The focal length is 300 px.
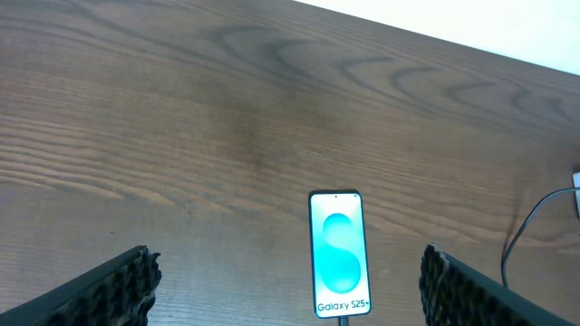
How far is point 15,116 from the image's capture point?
352 millimetres

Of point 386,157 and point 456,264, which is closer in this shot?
point 456,264

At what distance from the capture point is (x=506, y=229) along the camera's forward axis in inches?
18.10

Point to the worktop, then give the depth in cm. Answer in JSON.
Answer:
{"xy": [181, 108], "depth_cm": 39.7}

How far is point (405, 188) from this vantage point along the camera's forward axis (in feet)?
1.441

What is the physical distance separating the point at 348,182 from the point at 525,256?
30.9 centimetres

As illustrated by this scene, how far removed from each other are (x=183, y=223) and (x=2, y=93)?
270 millimetres

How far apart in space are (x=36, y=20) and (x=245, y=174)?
1.119ft

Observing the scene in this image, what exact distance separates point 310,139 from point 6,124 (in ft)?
1.230

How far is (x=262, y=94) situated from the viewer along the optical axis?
42.6cm

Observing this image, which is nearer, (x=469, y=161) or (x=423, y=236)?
(x=423, y=236)

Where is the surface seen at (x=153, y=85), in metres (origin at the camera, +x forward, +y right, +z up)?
(0.397, -0.188, 0.105)

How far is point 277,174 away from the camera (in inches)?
15.89

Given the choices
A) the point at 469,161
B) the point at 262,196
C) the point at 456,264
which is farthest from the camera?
the point at 469,161

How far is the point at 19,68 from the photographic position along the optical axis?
14.41 inches

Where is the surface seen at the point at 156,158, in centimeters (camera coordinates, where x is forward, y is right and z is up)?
(37.5, -17.4, 0.7)

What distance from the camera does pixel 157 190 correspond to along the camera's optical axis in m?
0.366

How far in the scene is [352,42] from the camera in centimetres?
48.1
